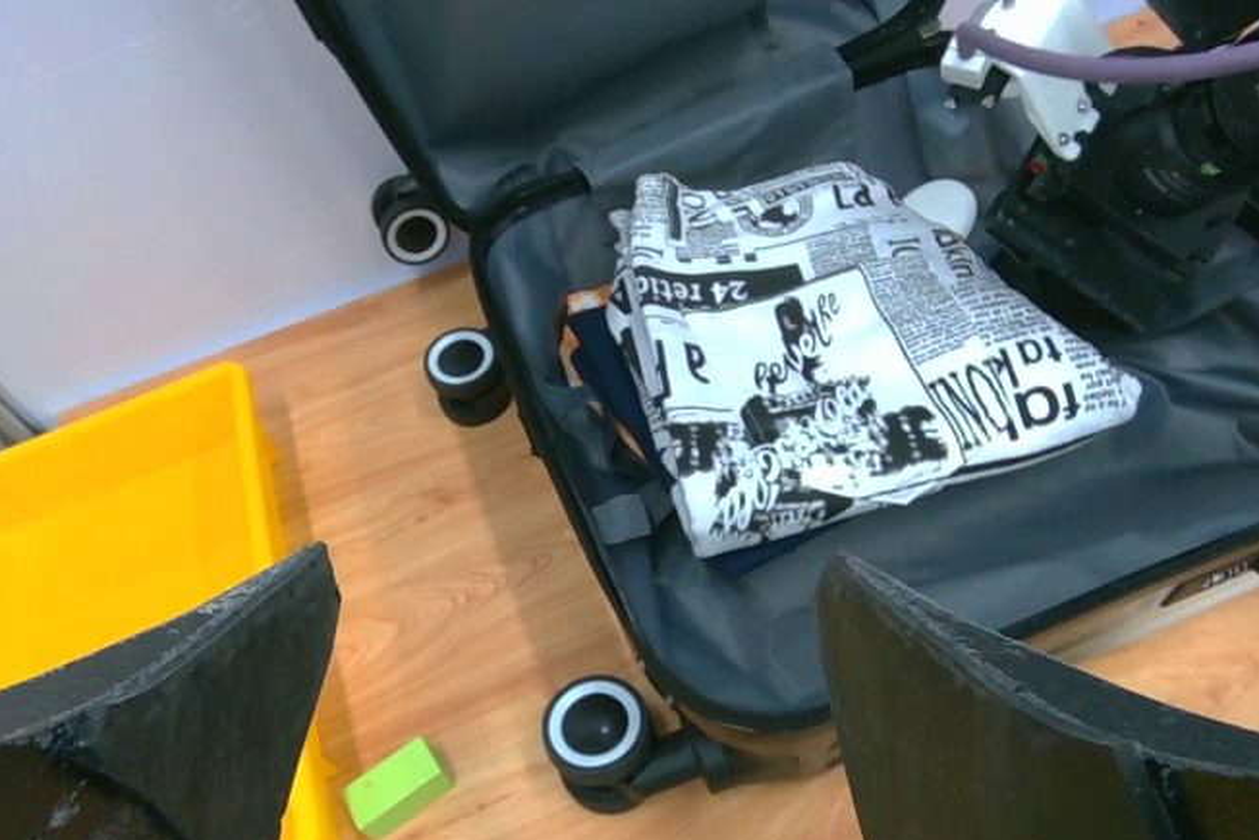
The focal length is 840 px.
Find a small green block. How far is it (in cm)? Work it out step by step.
Position in the image: (406, 783)
Endpoints: (354, 820), (437, 760)
Size in the image = sqrt((437 - 354)^2 + (820 - 760)^2) = 102 px
True size ≈ 5.1 cm
Depth = focal length * true size / size in the image = 840 * 5.1 / 102 = 42.0 cm
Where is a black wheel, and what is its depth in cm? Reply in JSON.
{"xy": [462, 365], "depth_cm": 58.1}
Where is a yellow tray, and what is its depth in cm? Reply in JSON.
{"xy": [87, 532], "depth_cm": 60.8}
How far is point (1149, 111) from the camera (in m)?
0.355
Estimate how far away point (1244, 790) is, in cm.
5.5
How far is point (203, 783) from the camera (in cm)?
9.6
